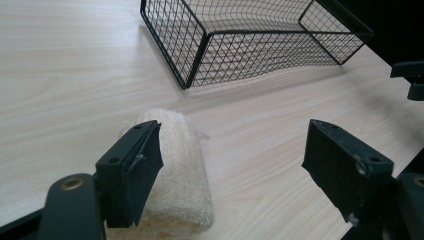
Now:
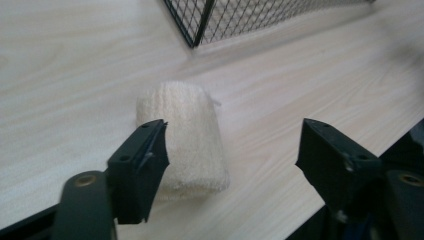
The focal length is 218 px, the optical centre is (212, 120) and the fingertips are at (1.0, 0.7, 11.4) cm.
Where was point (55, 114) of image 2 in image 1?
[35, 143]
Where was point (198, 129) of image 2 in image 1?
[184, 155]
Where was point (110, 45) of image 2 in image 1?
[105, 82]
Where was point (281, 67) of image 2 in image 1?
[268, 111]
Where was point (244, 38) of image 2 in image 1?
[232, 84]
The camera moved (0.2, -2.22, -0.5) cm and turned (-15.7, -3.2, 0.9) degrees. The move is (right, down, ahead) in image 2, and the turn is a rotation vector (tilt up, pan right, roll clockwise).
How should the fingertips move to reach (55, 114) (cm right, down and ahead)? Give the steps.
Match in image 1: (35, 143)
Lens distortion: small
With the camera's turn undone = (35, 143) rotated by (15.7, 3.2, -0.9) degrees = (53, 86)
Shift in y = 86 - 114 = -28 px
Pixels from centre = 86 - 120 = -34 px
Depth = (focal length × move down - pixels from centre × move ahead) / shift = (218 × (-2.22) - (-34) × (-0.5)) / (-28) = (-483.96 - 17) / (-28) = -500.96 / (-28) = 17.9 cm
Right of the camera = (x - centre x) × depth / focal length = (55 - 212) × 17.9 / 218 = -12.9 cm
Down from the camera = (y - centre y) × depth / focal length = (114 - 120) × 17.9 / 218 = -0.5 cm
Offset = (right, down, depth) - fingertips = (-12.9, -0.5, 17.9) - (1.0, 0.7, 11.4) = (-13.9, -1.2, 6.5) cm
Is that point where the fingertips would close? no
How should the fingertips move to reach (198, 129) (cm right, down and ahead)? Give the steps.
Match in image 1: (184, 155)
Lens distortion: small
With the camera's turn undone = (184, 155) rotated by (15.7, 3.2, -0.9) degrees = (197, 95)
Shift in y = 95 - 129 = -34 px
Pixels from centre = 95 - 120 = -25 px
Depth = (focal length × move down - pixels from centre × move ahead) / shift = (218 × (-2.22) - (-25) × (-0.5)) / (-34) = (-483.96 - 12.5) / (-34) = -496.46 / (-34) = 14.6 cm
Right of the camera = (x - centre x) × depth / focal length = (198 - 212) × 14.6 / 218 = -0.9 cm
Down from the camera = (y - centre y) × depth / focal length = (129 - 120) × 14.6 / 218 = 0.6 cm
Offset = (right, down, depth) - fingertips = (-0.9, 0.6, 14.6) - (1.0, 0.7, 11.4) = (-1.9, -0.1, 3.2) cm
Is that point where the fingertips would close? no
